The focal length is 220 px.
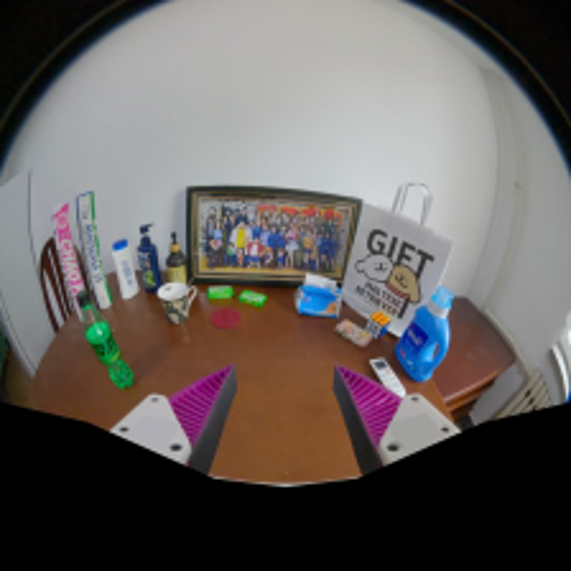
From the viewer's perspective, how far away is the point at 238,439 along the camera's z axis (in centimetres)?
33.9

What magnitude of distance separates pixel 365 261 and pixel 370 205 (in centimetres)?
17.9

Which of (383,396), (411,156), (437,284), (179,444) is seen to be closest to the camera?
(179,444)

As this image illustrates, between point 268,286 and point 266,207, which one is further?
point 268,286

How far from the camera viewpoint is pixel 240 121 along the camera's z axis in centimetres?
60.4

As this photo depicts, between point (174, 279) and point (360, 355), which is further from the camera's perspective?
point (174, 279)

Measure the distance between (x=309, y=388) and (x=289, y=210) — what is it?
567mm

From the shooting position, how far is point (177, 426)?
7.2 cm

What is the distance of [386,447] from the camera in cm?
6.1

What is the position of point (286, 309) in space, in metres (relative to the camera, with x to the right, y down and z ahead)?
(0.003, 0.081, 0.719)

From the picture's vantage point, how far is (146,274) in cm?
65.3

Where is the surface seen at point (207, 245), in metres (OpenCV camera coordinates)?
(-0.277, -0.137, 0.751)

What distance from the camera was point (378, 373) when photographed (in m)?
0.499

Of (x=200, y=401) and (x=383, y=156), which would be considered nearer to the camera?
(x=200, y=401)

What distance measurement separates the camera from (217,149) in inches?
25.46

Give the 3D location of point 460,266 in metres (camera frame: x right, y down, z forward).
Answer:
(1.041, -0.109, 1.024)

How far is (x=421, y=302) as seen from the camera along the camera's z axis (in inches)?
21.79

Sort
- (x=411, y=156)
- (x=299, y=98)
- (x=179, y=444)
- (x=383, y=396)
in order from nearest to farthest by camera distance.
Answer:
1. (x=179, y=444)
2. (x=383, y=396)
3. (x=299, y=98)
4. (x=411, y=156)

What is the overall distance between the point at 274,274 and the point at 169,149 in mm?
624

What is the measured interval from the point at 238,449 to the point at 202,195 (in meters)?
0.731

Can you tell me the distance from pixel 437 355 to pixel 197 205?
2.806ft

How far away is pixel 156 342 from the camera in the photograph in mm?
517

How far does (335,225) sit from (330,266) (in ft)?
0.514
